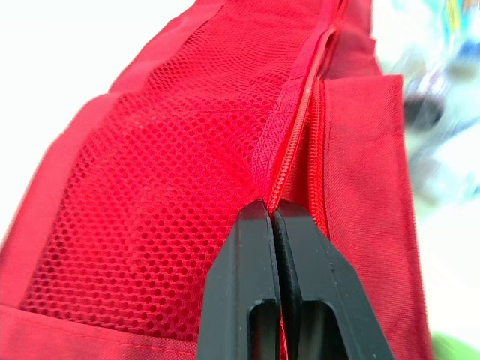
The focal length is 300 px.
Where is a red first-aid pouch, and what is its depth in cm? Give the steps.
Position in the image: (253, 100)
Edges: (32, 180), (407, 180)
Span in the image = 407 - 32 = 375 px
Real span ≈ 17.2 cm
Distance = focal length · real span / span in the image = 300 · 17.2 / 375 = 13.8 cm
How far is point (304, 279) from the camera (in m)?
0.061
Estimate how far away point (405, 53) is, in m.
0.240
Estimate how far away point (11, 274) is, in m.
0.123
